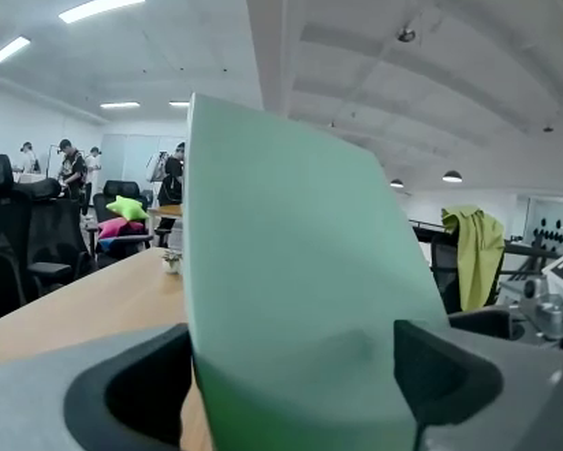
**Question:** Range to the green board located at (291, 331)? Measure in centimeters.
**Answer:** 9.7

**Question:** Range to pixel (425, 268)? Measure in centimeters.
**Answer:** 15.0

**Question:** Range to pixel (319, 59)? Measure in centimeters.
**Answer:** 302.1

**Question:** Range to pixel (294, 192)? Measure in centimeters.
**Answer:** 13.0

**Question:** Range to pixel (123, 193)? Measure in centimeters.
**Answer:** 171.4

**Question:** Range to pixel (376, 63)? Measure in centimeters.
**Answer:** 277.9

